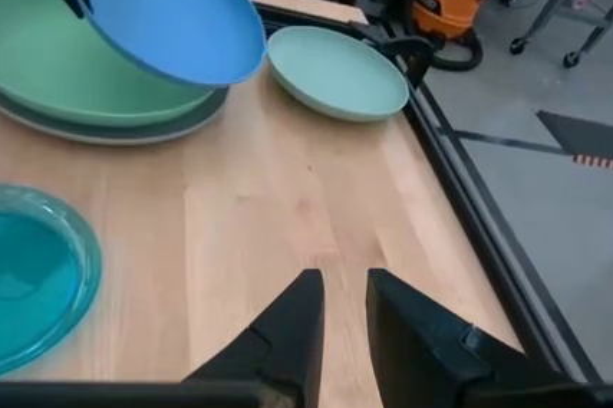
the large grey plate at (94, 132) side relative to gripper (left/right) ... left
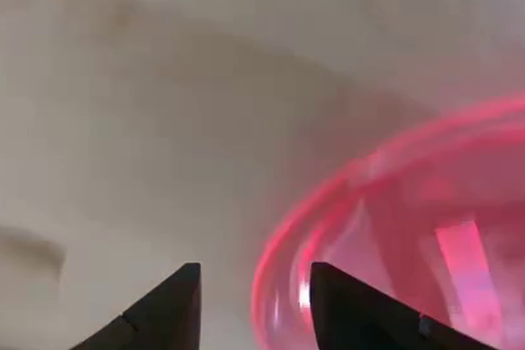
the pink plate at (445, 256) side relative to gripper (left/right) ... right
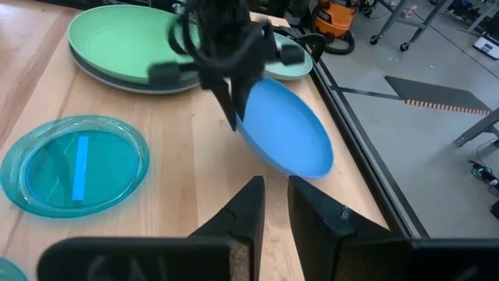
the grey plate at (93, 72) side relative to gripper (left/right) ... left
